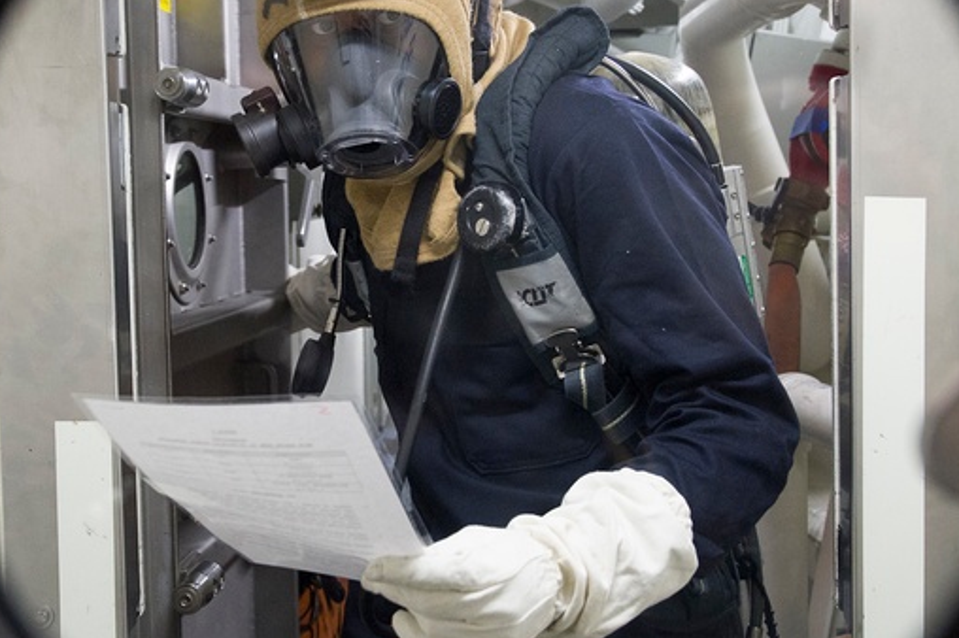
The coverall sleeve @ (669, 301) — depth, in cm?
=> 119.6 cm.
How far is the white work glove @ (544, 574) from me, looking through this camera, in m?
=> 1.058 m.
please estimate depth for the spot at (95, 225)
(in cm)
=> 125.4 cm.
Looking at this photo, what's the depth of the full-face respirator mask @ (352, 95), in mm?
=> 1300 mm.
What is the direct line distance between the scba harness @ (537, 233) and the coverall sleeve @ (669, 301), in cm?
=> 15.0 cm.
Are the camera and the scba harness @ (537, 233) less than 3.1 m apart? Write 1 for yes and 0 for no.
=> 1
